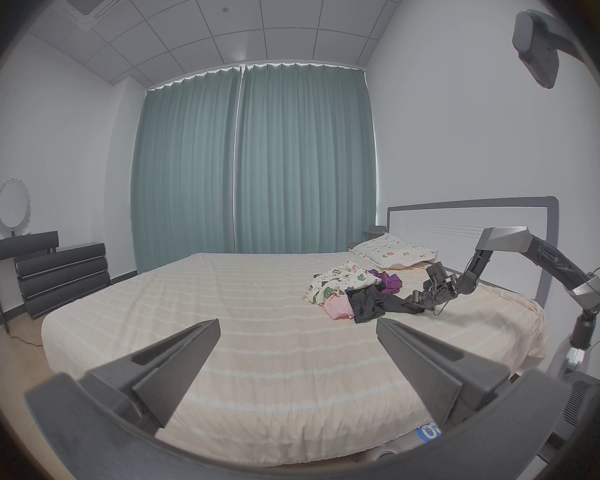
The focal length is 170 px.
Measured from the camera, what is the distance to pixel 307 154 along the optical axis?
6.021ft

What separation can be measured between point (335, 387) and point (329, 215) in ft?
5.898

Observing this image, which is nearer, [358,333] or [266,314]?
[358,333]

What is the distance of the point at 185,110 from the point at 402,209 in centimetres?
287.3

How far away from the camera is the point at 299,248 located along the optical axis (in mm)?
1975

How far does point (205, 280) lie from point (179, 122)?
7.281 feet

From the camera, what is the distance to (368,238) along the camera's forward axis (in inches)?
76.98

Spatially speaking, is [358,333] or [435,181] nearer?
[358,333]

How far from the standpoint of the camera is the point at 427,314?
494mm

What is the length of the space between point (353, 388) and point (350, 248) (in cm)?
182.3

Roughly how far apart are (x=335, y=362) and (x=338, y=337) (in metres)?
0.101

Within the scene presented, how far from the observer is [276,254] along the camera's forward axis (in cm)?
156.2

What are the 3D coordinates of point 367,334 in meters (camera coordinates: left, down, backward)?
(-0.200, 0.277, -0.442)

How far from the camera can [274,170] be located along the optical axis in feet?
6.038

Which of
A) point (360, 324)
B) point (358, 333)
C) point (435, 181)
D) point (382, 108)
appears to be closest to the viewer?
point (358, 333)

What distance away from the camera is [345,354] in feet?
1.209

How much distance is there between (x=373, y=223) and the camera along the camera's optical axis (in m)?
2.006

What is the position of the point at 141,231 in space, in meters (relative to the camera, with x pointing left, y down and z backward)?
(2.208, -0.119, -1.801)

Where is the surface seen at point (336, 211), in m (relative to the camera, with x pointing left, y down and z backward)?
(-0.436, -0.332, -1.958)

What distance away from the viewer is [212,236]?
1.889 m

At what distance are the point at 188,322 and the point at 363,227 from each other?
1986mm

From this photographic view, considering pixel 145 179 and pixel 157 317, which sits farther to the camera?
pixel 145 179

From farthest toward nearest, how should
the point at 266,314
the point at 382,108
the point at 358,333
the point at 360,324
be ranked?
the point at 382,108, the point at 266,314, the point at 360,324, the point at 358,333
